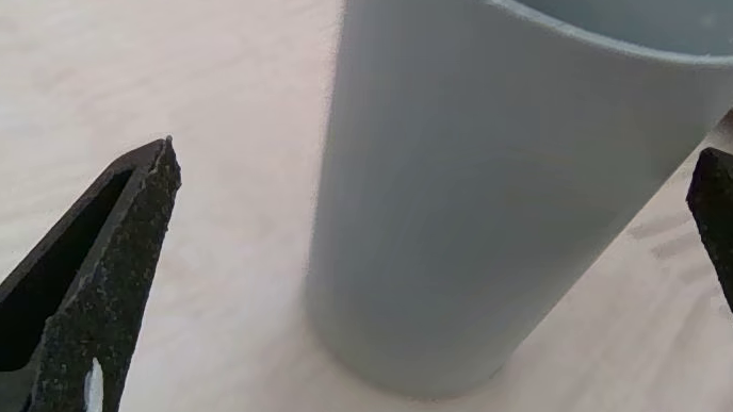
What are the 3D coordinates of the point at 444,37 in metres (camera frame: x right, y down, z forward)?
(0.013, -0.027, 0.111)

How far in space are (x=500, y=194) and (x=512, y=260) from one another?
21mm

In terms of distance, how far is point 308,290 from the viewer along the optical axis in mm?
199

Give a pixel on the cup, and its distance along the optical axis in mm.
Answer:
(508, 119), 116 mm

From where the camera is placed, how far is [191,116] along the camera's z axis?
252 mm

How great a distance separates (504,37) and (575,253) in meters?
0.06

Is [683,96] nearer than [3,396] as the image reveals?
No

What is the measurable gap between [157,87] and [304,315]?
11.3cm

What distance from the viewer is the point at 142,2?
297 mm

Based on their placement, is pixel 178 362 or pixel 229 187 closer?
pixel 178 362

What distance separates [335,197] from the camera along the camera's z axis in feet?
0.53

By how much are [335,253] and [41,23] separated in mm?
181

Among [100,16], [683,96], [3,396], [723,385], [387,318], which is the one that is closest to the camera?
[3,396]

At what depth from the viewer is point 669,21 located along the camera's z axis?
15.0 cm

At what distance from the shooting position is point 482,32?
4.20 inches

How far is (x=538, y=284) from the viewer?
0.15 metres

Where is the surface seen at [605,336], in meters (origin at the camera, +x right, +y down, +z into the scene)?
(0.075, 0.041, 0.217)

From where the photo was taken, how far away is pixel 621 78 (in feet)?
0.35
